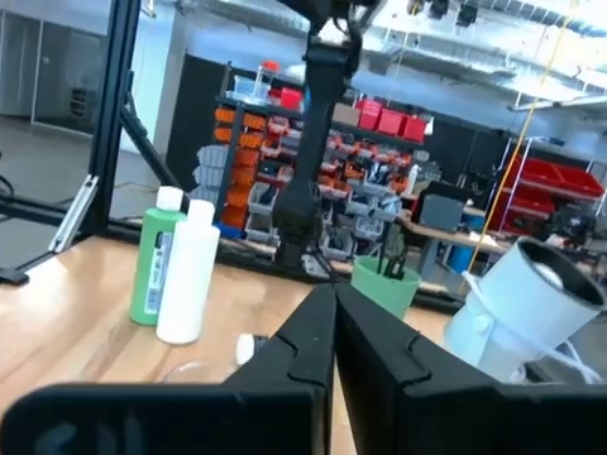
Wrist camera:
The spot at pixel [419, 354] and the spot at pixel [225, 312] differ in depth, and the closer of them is the spot at pixel [419, 354].
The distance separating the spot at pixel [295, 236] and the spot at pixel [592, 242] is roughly 10.1 feet.
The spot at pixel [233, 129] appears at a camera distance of 8.3 feet.
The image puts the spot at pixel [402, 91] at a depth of 15.3 feet.
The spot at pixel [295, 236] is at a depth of 2.5 feet.
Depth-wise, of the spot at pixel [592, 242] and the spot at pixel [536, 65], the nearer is the spot at pixel [592, 242].
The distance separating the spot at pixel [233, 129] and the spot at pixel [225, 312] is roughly 6.9 feet.
